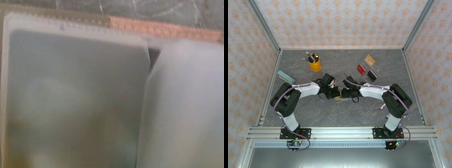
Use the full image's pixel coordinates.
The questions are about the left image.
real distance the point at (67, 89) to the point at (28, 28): 35 millimetres
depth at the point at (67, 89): 106 millimetres
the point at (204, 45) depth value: 87 millimetres
